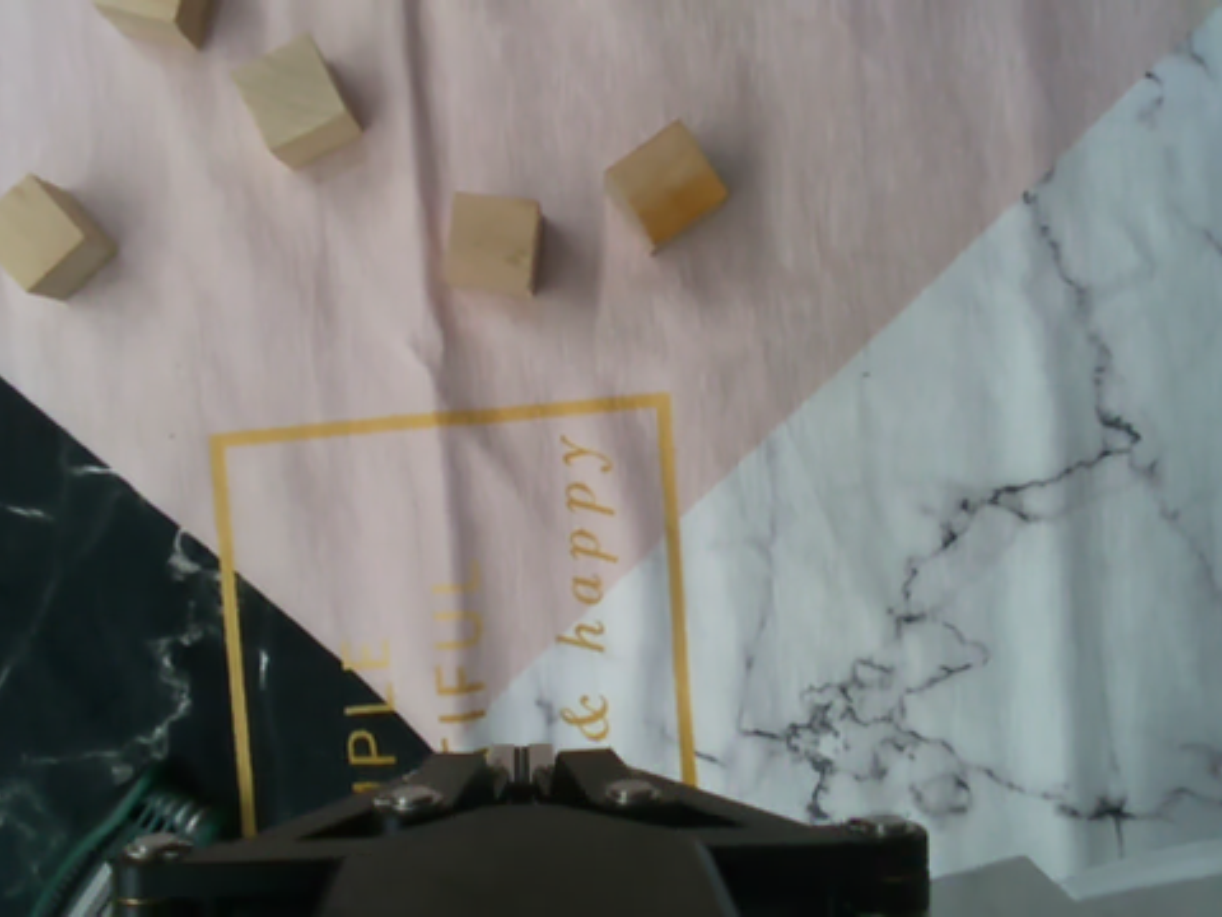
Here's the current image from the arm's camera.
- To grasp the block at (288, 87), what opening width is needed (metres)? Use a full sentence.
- The width across the block at (288, 87) works out to 0.030 metres.
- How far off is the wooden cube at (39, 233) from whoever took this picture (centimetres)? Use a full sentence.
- From the viewpoint of this photo, the wooden cube at (39, 233) is 39.8 centimetres away.
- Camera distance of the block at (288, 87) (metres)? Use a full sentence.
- The block at (288, 87) has a depth from the camera of 0.396 metres.
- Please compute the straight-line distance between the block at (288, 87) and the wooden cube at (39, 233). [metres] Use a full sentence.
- In the real scene, the block at (288, 87) and the wooden cube at (39, 233) are separated by 0.100 metres, point to point.
